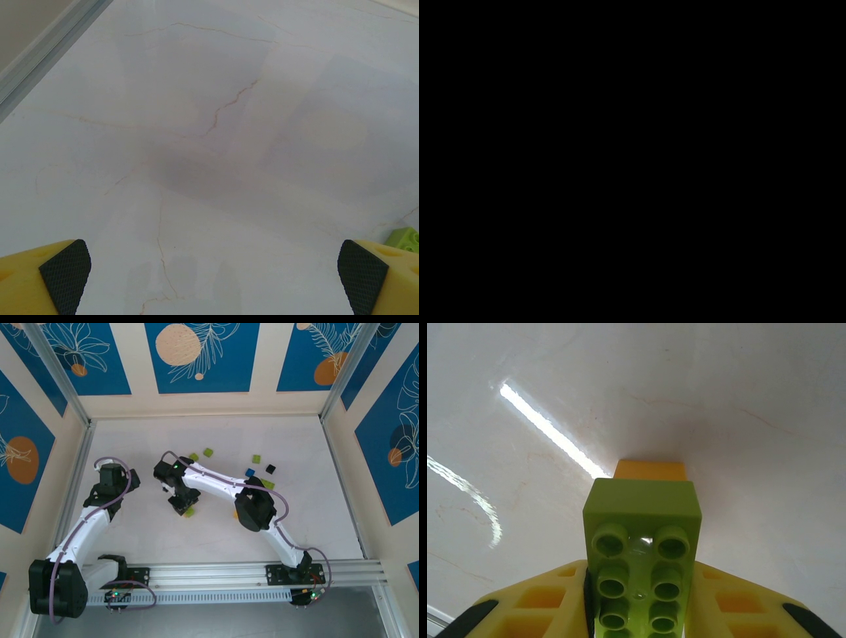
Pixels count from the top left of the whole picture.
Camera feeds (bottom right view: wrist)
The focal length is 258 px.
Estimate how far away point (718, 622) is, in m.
0.06
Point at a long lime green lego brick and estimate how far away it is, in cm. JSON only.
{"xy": [642, 553], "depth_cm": 7.4}
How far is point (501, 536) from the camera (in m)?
0.15
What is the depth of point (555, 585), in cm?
7.2
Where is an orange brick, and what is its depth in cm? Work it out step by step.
Position in the image: (650, 469)
Edges: (615, 469), (686, 471)
Span in the image = √((686 - 615)² + (471 - 469)²) = 71 px
Actual span ≈ 3.2 cm
Distance = focal length · actual span / span in the image = 258 · 3.2 / 71 = 11.6 cm
